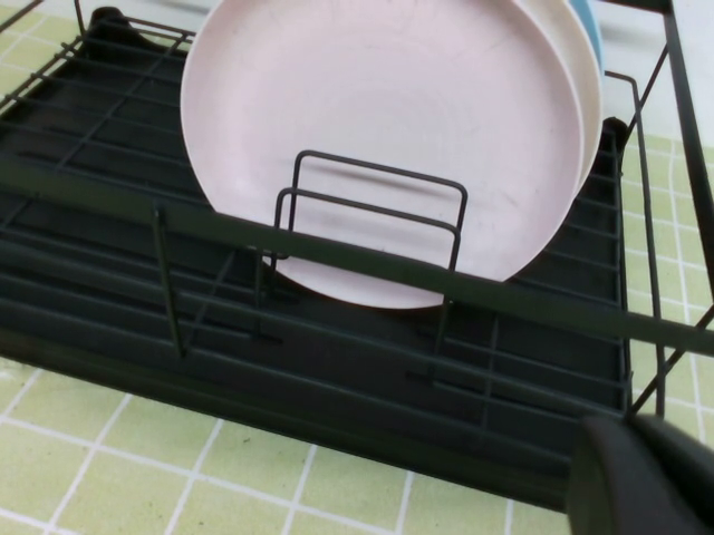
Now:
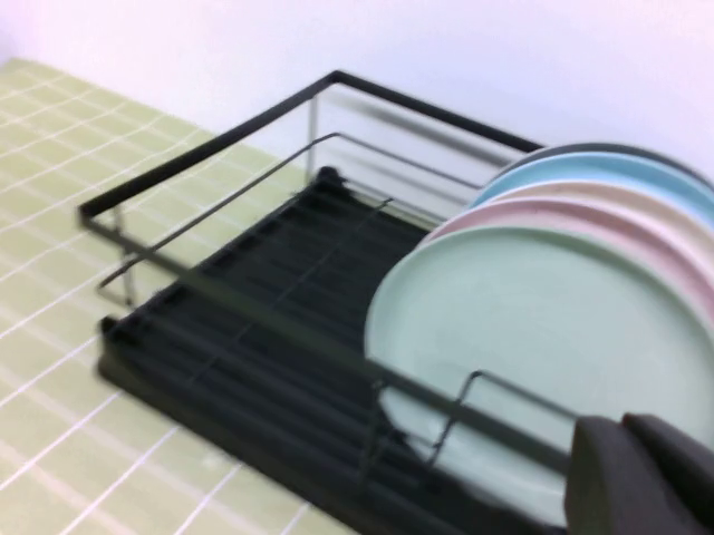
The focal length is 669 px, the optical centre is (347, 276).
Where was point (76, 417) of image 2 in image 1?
out of view
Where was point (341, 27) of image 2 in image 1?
out of view
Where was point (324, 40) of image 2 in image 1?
out of view
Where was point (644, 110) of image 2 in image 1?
out of view
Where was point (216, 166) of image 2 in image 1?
out of view
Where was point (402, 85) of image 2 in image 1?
out of view
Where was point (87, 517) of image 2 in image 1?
out of view
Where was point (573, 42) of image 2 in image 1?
out of view
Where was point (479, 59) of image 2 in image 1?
out of view
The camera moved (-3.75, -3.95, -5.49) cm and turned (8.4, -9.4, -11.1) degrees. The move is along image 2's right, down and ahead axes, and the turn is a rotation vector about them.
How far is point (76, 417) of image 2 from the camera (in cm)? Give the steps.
Same point in image 1: out of view, so can't triangulate
Depth by eye ≈ 40.2 cm
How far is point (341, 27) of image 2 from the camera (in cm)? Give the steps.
Same point in image 1: out of view, so can't triangulate
Depth by eye ≈ 56.7 cm
